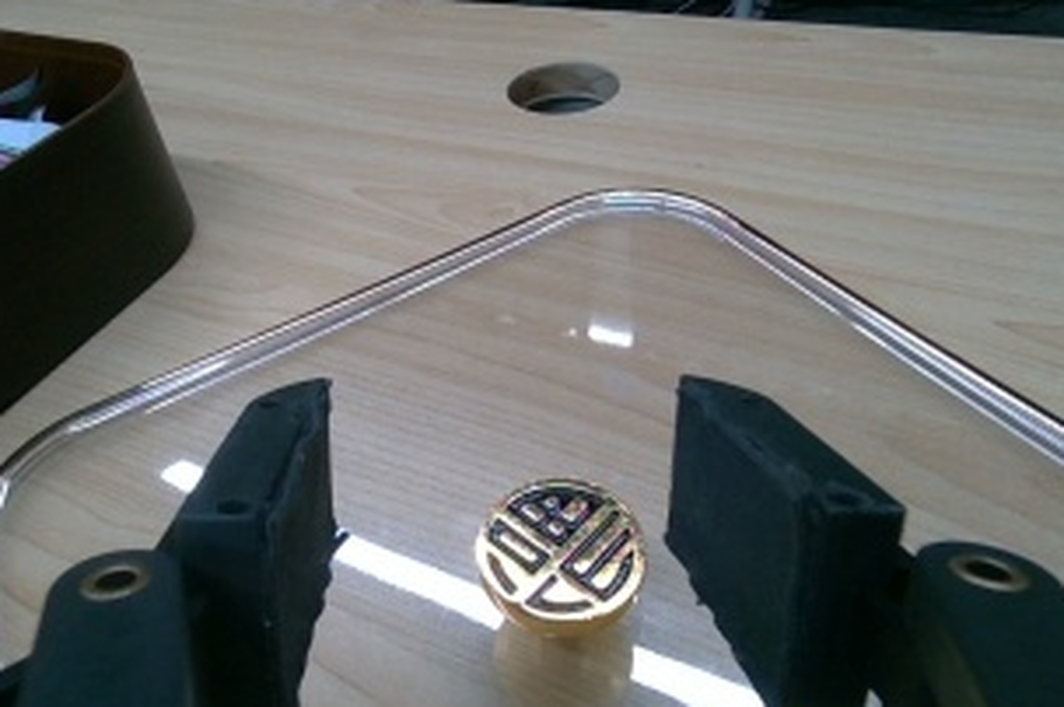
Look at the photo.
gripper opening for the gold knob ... 3 centimetres
